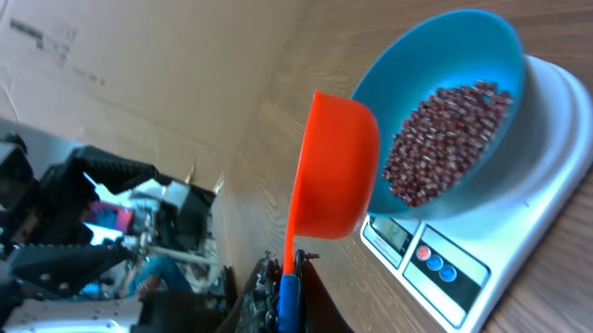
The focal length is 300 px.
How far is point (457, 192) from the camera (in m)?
0.17
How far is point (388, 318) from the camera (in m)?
0.30
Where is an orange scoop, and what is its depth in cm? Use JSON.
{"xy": [338, 162], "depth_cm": 11.7}
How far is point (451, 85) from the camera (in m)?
0.28
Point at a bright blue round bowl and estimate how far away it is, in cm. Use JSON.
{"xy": [461, 49], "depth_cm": 25.0}
